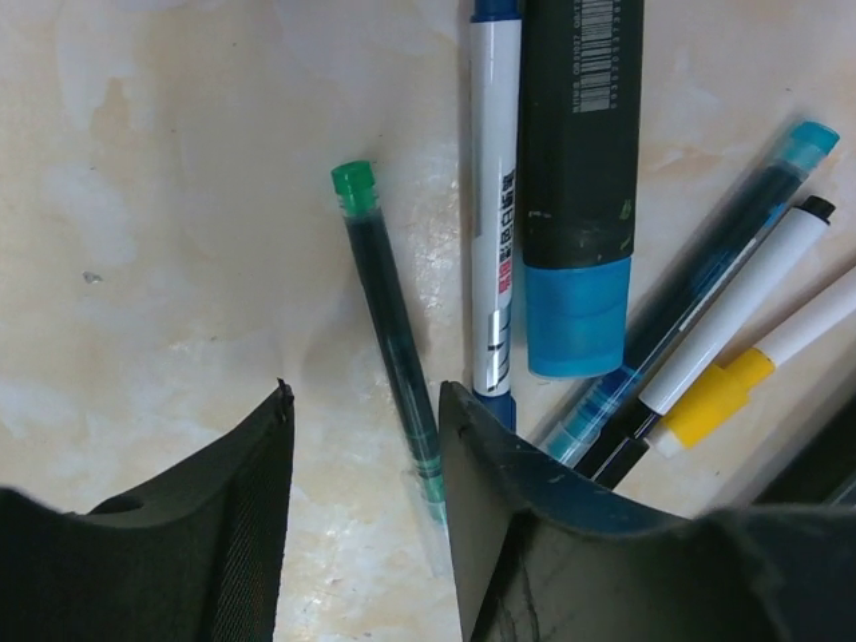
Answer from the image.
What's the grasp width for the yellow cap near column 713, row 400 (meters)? 0.015 metres
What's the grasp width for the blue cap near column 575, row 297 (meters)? 0.025 metres
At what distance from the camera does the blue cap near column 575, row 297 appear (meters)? 0.142 metres
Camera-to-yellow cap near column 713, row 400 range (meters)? 0.171 metres
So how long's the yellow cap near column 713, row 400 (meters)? 0.035 metres
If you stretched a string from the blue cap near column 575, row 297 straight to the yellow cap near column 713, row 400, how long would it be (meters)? 0.066 metres
